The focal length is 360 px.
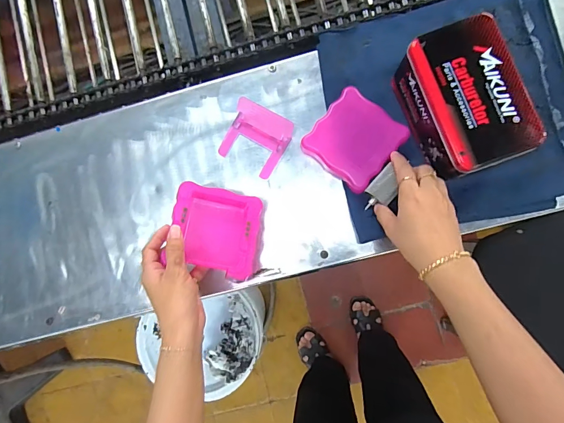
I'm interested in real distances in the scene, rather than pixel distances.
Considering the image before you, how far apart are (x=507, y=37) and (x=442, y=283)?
35.4 centimetres

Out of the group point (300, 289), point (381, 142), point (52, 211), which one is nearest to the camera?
point (381, 142)

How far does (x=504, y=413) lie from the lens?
12.76 inches

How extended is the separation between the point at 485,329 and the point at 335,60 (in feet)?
1.219

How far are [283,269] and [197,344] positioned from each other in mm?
154

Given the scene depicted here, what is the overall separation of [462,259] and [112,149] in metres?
0.470

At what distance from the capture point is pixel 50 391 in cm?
124.7

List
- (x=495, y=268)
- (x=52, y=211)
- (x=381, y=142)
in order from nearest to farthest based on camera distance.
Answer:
(x=381, y=142) → (x=52, y=211) → (x=495, y=268)

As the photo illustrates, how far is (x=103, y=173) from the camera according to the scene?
1.683 feet

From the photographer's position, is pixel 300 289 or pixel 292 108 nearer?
pixel 292 108

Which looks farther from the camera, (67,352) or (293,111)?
(67,352)

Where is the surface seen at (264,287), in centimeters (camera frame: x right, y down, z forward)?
(-6.0, 25.4, 120.2)

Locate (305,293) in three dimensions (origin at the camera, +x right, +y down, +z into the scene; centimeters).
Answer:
(7.8, 27.4, 121.2)

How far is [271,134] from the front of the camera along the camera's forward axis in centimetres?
50.0

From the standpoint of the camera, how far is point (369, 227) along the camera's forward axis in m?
0.468

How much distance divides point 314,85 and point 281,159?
0.372 feet

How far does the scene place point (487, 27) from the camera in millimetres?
399

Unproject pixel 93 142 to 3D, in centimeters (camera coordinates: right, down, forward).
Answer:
(-27.7, -10.2, 52.1)

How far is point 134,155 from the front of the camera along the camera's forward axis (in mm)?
512

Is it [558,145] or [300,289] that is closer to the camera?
[558,145]

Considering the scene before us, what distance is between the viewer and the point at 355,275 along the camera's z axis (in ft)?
4.181

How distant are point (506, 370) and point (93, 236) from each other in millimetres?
514

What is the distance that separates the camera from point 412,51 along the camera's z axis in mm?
406
